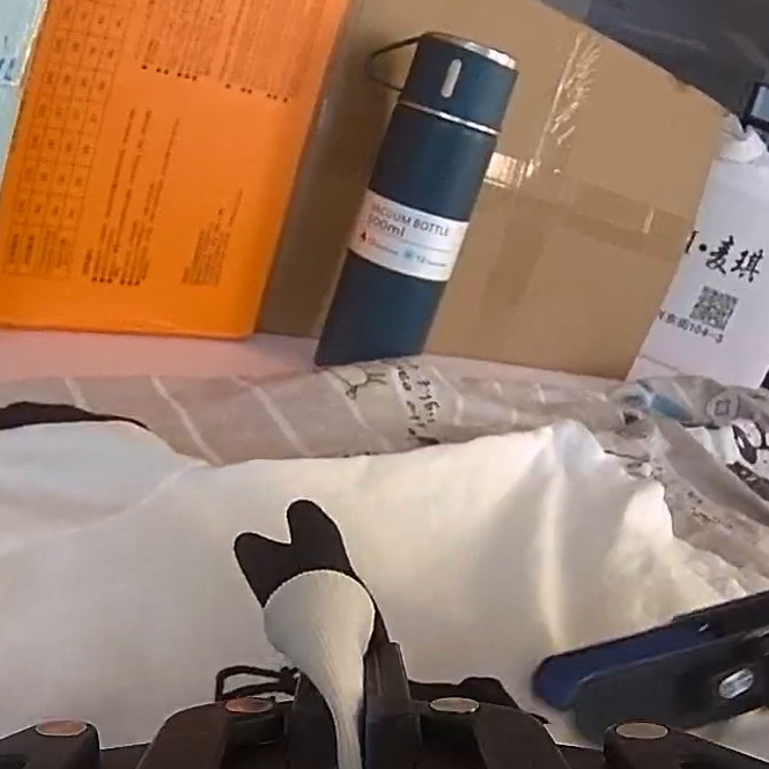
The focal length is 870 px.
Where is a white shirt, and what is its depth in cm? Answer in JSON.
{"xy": [82, 539], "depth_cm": 25.2}
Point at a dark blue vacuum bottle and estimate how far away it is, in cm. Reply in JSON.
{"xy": [416, 204], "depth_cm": 48.6}
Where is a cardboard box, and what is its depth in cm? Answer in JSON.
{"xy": [591, 214], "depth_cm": 66.4}
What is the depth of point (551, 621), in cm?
30.7
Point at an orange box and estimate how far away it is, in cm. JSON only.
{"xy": [174, 123], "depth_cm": 44.6}
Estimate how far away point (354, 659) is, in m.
0.117
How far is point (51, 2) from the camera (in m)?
0.372
